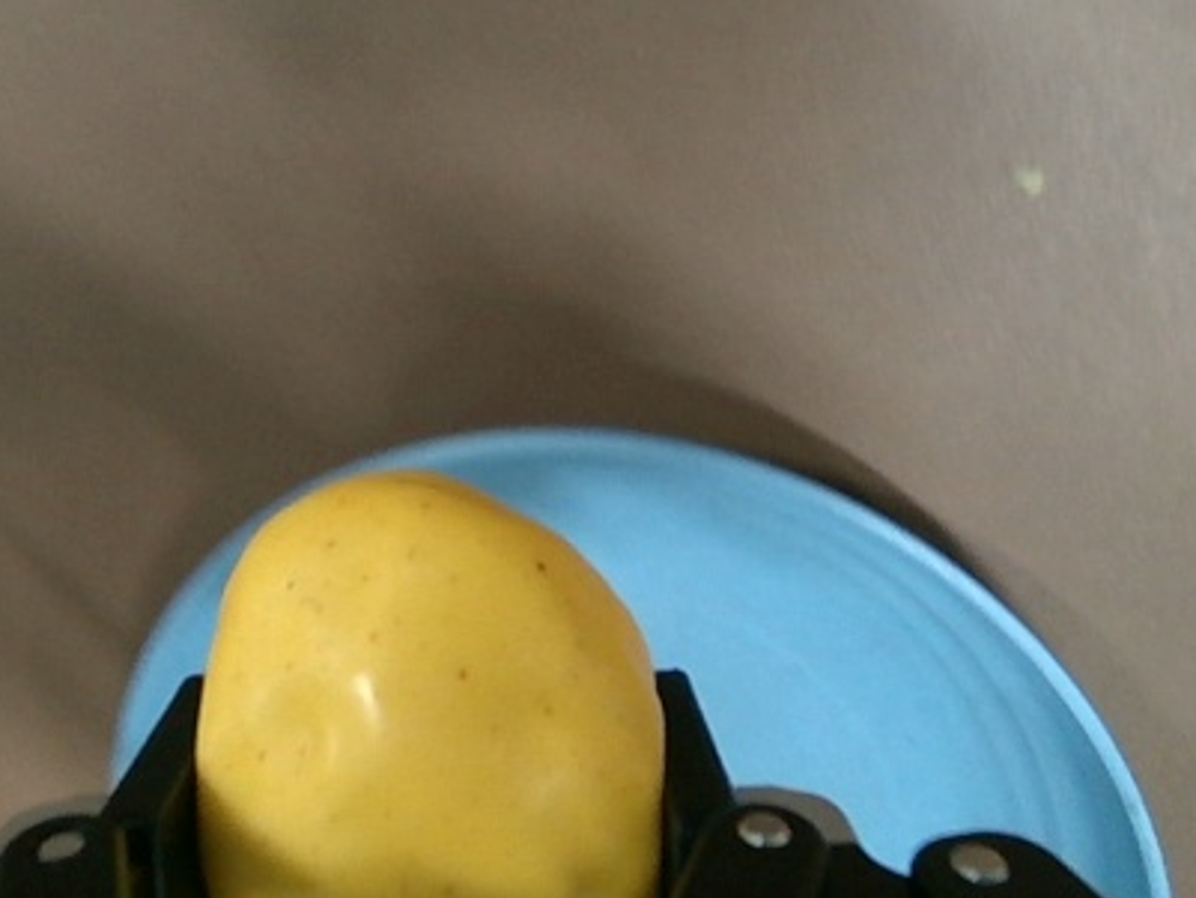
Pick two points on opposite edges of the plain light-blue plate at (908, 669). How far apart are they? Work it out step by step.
Real span ≈ 13.8 cm
Opposite edges: (447, 439), (1161, 855)
Span in the image = √((1161 − 447)² + (855 − 439)²) = 826 px
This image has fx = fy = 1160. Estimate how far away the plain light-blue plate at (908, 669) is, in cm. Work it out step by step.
Distance from the camera = focal length × real span / span in the image = 1160 × 13.8 / 826 = 19.4 cm
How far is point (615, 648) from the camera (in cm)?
14.0
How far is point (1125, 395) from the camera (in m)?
0.199
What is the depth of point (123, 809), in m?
0.123
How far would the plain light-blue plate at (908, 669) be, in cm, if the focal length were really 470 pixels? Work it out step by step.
Distance from the camera = focal length × real span / span in the image = 470 × 13.8 / 826 = 7.9 cm
